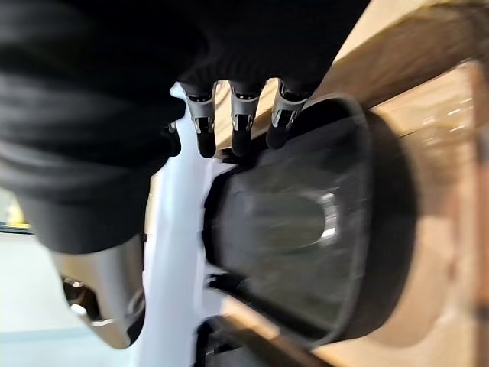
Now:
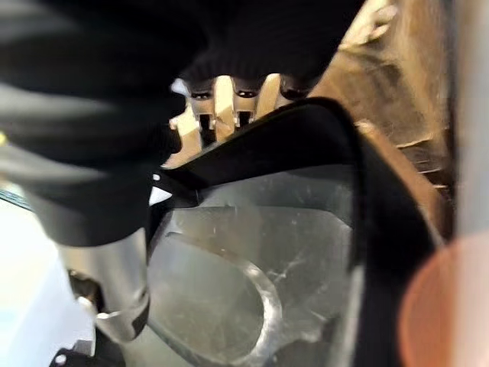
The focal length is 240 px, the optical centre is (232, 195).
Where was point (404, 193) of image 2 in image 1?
on the gripper
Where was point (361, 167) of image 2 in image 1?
on the gripper
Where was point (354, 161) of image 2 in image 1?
on the gripper
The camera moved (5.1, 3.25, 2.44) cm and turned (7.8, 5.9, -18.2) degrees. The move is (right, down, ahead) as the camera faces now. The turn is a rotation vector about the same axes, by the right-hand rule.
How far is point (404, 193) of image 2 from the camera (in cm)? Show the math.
In image 1: it moves with the camera, so can't triangulate
Depth ≈ 7.4 cm
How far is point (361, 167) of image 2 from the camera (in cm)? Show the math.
In image 1: it moves with the camera, so can't triangulate
Depth ≈ 6.3 cm
